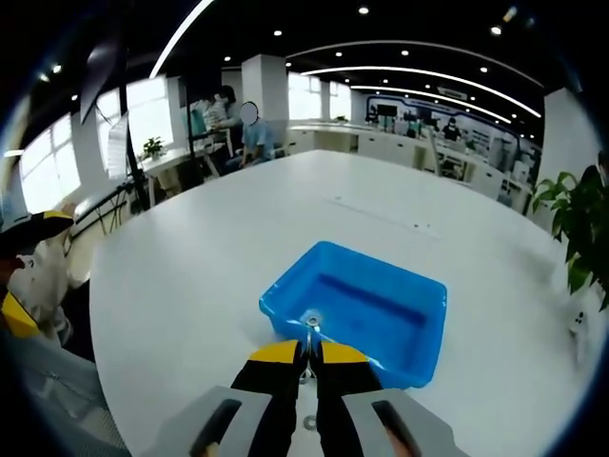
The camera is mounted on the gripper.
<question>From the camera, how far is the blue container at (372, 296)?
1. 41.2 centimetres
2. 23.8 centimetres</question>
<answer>2. 23.8 centimetres</answer>
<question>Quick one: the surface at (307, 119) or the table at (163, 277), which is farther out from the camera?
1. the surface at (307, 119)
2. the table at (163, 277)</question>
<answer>1. the surface at (307, 119)</answer>
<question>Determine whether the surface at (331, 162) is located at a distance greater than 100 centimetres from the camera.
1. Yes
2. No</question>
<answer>2. No</answer>
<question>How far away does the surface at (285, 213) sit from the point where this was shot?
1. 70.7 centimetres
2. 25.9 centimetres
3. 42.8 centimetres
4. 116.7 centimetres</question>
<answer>3. 42.8 centimetres</answer>
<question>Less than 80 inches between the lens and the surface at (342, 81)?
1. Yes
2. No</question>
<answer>2. No</answer>
